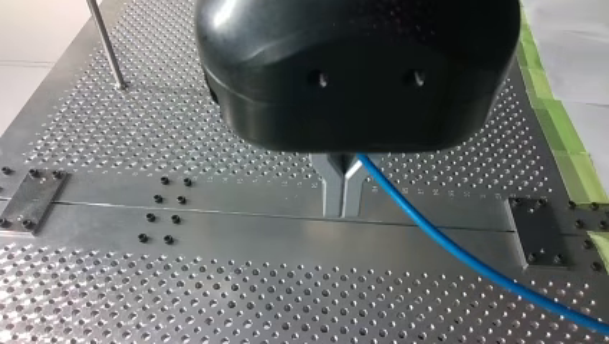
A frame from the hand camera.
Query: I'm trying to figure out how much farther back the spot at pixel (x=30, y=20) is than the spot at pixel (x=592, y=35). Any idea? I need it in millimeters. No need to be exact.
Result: 787
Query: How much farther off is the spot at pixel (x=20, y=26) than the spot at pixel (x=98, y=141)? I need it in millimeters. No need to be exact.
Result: 1043
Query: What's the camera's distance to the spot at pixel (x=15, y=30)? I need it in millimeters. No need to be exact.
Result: 1684
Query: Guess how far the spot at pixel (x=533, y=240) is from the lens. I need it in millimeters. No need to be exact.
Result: 524
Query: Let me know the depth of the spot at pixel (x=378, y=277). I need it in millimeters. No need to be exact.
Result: 492
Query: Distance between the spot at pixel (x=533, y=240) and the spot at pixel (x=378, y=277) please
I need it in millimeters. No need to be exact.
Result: 197
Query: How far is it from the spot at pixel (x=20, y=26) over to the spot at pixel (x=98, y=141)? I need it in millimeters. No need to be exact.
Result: 1427
